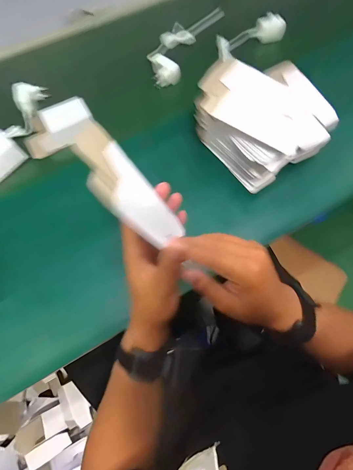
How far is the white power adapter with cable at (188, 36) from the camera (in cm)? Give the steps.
Opposite edges: (217, 8), (161, 88)
Real span ≈ 24.7 cm
Apparent span = sqrt((217 - 161)^2 + (88 - 8)^2) = 98 px
Focal length ≈ 260 px
Depth = focal length * real span / apparent span = 260 * 24.7 / 98 = 65.5 cm
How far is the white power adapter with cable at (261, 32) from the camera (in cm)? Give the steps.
Opposite edges: (217, 47), (286, 22)
Real span ≈ 18.2 cm
Apparent span = sqrt((286 - 217)^2 + (47 - 22)^2) = 73 px
Depth = focal length * real span / apparent span = 260 * 18.2 / 73 = 64.8 cm
